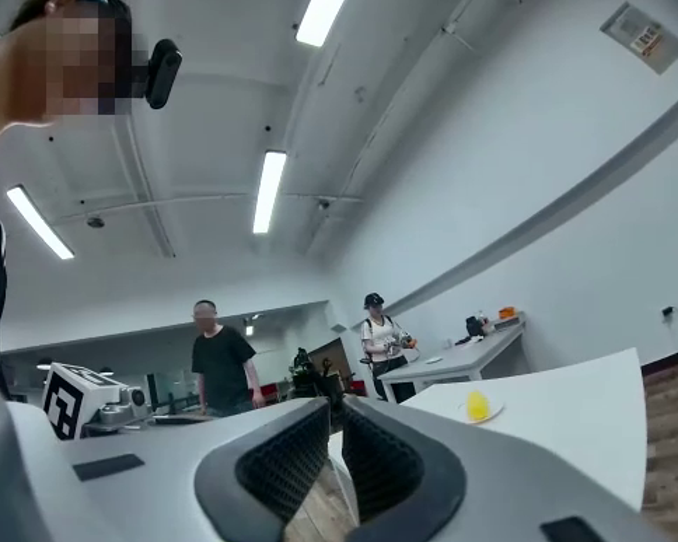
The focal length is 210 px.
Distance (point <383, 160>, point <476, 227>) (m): 1.50
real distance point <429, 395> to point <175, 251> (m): 3.97
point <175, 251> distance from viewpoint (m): 3.04
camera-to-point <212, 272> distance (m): 3.25
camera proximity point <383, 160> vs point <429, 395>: point <429, 395>
